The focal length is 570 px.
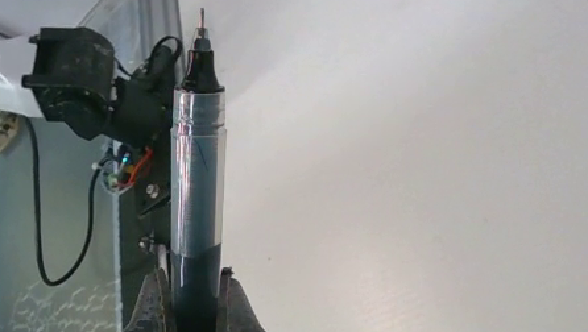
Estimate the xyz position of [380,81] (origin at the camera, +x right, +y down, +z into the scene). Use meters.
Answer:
(0.062, -0.062, 0.447)

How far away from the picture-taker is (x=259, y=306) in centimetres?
44.2

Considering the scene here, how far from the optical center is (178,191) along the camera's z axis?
0.103m

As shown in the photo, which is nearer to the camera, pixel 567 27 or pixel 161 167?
pixel 567 27

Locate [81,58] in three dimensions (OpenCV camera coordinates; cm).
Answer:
(-19.4, -9.9, 50.6)

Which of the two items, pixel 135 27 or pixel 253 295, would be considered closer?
pixel 253 295

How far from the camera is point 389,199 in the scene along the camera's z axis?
403mm

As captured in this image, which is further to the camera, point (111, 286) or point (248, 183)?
point (111, 286)

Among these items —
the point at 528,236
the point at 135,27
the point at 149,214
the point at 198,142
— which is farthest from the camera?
the point at 135,27

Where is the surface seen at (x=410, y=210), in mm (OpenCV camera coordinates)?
(75, 30, 390)

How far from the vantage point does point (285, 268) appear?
0.439 metres

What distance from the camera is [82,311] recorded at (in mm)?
592

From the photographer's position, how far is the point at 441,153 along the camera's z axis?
15.43 inches

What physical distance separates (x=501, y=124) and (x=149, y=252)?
338 mm

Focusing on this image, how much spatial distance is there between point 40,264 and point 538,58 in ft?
1.964

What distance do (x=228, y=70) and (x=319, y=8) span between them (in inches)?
4.38

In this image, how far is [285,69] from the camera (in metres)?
0.521

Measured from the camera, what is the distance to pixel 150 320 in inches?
4.01

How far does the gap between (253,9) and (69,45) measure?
0.606 feet

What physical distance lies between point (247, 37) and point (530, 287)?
35.8 cm

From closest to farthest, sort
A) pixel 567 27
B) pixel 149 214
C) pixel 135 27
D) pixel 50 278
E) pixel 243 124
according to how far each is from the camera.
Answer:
pixel 567 27, pixel 243 124, pixel 149 214, pixel 50 278, pixel 135 27

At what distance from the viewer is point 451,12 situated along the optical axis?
0.428m

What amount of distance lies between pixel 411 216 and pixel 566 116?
10.4cm
